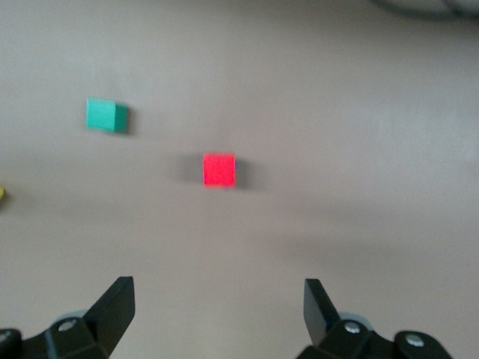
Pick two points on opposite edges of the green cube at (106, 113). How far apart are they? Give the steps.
True size ≈ 5.3 cm
Opposite edges: (105, 131), (108, 100)
Size in pixels = √((108 − 105)² + (131 − 100)²) = 31 px
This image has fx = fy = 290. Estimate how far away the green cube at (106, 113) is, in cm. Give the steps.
Depth = focal length × true size / size in pixels = 290 × 5.3 / 31 = 49.6 cm
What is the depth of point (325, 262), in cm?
58.4
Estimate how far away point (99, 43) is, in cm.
51.9
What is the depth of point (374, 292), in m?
0.594
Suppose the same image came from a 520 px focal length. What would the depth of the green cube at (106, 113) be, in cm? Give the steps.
Depth = focal length × true size / size in pixels = 520 × 5.3 / 31 = 88.9 cm
